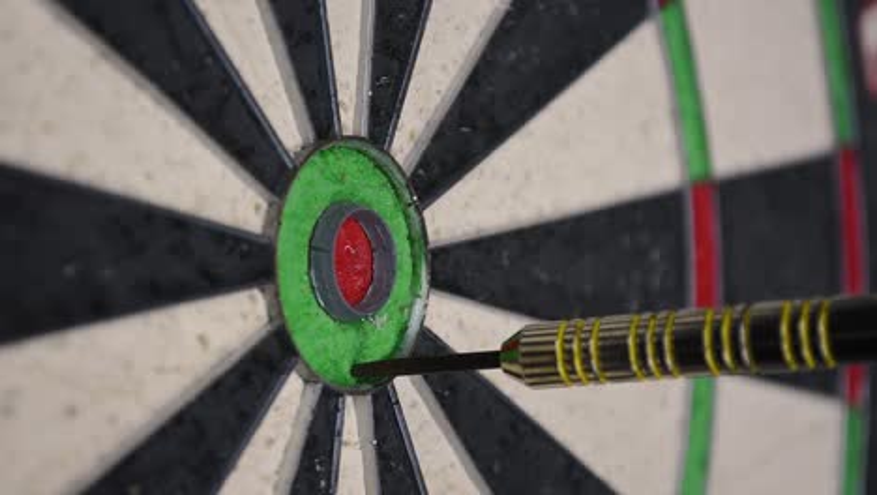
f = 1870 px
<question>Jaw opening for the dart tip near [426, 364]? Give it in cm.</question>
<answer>approximately 0.2 centimetres</answer>
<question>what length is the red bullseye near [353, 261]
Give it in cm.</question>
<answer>approximately 1.1 centimetres</answer>
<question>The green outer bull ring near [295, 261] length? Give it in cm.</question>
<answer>approximately 3.2 centimetres</answer>
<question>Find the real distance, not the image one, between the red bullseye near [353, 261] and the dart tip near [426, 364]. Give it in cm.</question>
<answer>approximately 1.8 centimetres</answer>
